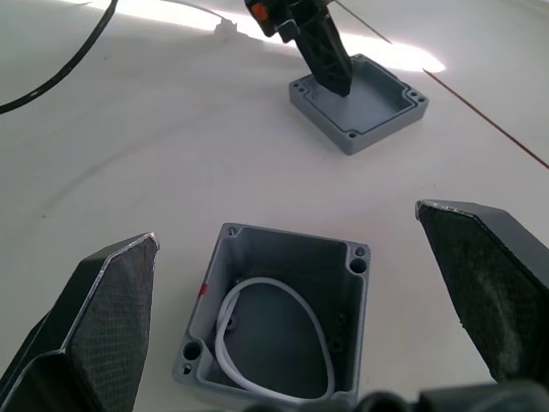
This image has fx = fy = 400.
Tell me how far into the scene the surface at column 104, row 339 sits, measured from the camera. 69 millimetres
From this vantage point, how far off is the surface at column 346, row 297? 192 millimetres
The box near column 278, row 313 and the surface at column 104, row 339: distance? 148 millimetres
